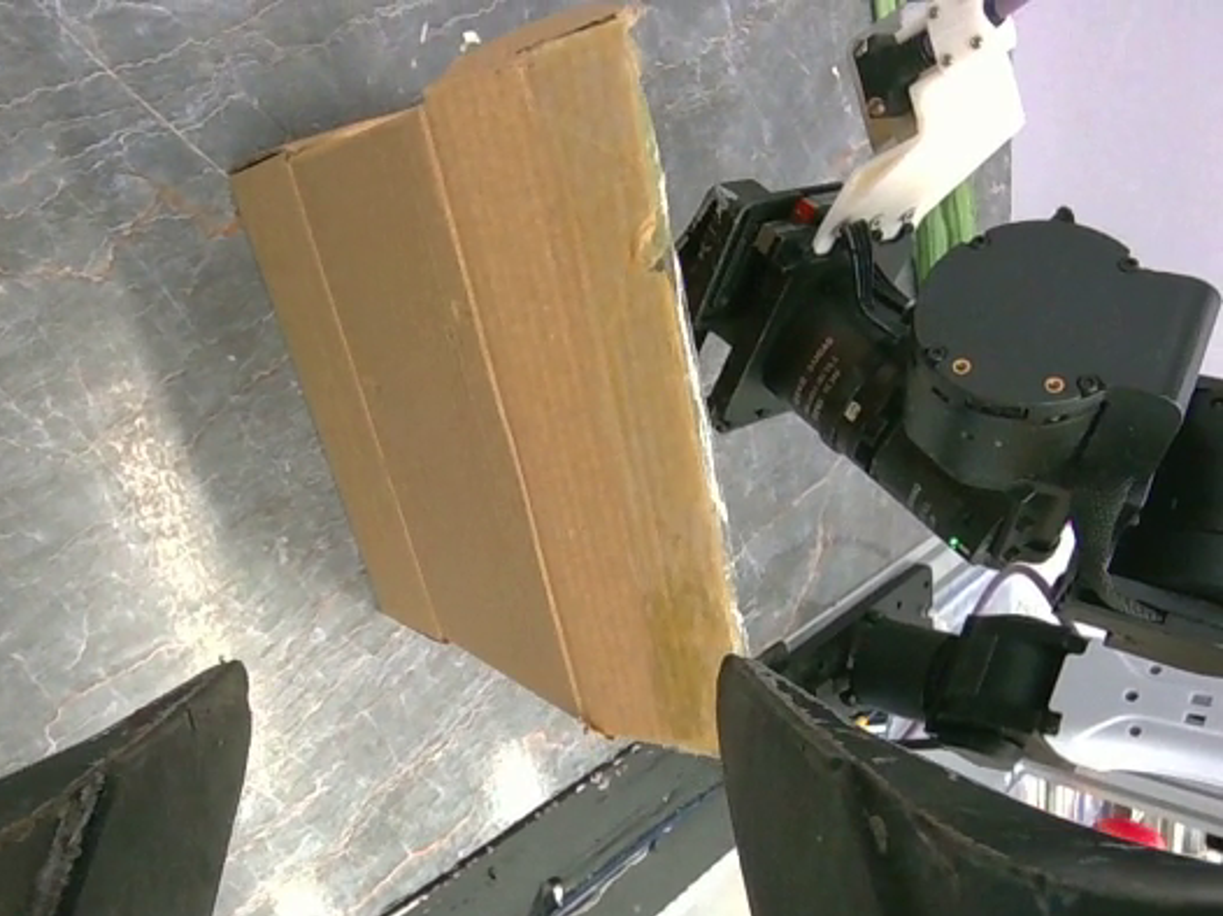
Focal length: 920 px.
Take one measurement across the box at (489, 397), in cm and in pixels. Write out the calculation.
Actual size ≈ 17.1 cm
Edges: (429, 90), (549, 701)
Size in the image = √((549 − 429)² + (701 − 90)²) = 623 px
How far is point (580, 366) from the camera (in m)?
0.215
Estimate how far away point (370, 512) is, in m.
0.344
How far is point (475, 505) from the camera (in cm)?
27.1
